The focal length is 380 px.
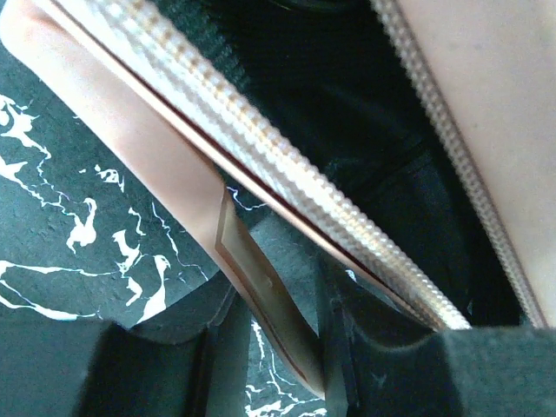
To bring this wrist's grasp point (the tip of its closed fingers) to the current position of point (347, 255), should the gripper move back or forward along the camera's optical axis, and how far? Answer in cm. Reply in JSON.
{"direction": "back", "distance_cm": 5.5}

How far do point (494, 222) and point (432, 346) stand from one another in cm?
7.2

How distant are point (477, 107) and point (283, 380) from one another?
18.6 centimetres

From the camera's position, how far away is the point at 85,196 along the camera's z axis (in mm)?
150

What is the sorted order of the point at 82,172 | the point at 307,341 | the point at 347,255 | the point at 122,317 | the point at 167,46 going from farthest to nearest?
the point at 122,317, the point at 82,172, the point at 307,341, the point at 347,255, the point at 167,46

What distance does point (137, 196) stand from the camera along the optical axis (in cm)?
15.7

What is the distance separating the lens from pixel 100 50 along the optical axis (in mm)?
71

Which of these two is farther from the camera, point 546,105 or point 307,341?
point 307,341

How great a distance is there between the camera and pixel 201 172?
0.281 feet

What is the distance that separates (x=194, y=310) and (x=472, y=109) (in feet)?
0.250

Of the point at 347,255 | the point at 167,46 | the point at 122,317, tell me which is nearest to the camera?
the point at 167,46

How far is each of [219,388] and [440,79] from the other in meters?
0.077

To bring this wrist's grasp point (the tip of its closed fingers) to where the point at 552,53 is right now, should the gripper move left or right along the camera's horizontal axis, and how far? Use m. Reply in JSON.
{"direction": "right", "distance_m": 0.053}

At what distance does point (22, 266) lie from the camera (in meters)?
0.150

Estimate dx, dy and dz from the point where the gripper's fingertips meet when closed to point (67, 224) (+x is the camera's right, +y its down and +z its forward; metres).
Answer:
(-0.086, -0.013, 0.002)

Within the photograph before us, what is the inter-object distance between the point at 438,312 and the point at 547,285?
0.029m

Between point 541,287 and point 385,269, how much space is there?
43 millimetres

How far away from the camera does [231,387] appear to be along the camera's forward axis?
8.8cm

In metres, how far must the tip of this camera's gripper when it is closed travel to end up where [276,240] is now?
0.025

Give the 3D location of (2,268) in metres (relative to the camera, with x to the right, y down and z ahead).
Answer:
(-0.108, 0.023, 0.148)

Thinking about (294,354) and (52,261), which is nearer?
(294,354)

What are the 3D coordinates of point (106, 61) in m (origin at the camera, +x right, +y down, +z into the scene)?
(-0.032, -0.028, 0.072)

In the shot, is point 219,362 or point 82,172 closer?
point 219,362

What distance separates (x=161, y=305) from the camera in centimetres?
17.5

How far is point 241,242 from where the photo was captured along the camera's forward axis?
0.100 m

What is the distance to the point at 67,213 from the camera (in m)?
0.150

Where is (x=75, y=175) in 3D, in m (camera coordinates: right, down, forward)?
(-0.078, -0.013, 0.147)
